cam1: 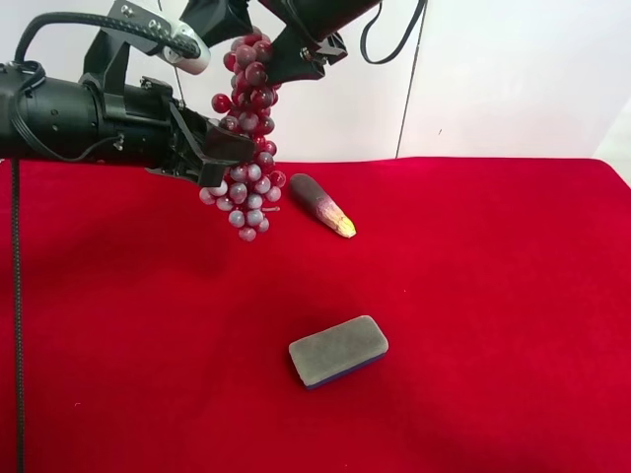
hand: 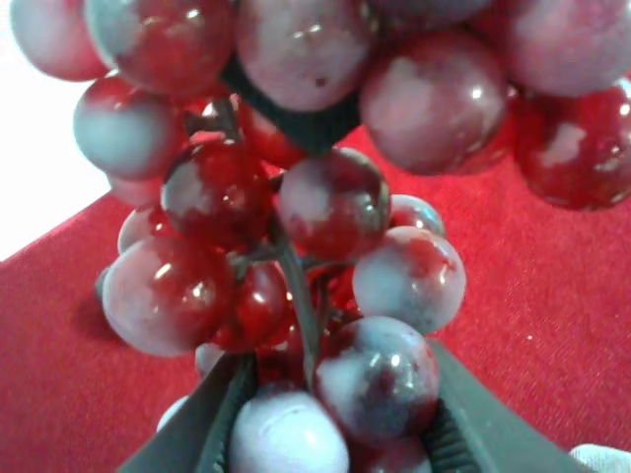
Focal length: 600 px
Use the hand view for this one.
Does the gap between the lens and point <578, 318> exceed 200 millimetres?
yes
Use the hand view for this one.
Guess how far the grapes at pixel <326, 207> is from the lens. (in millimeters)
91 millimetres
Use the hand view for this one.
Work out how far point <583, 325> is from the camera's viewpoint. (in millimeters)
393 millimetres
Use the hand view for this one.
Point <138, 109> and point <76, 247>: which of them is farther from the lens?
point <76, 247>
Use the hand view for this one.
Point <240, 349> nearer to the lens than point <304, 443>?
no
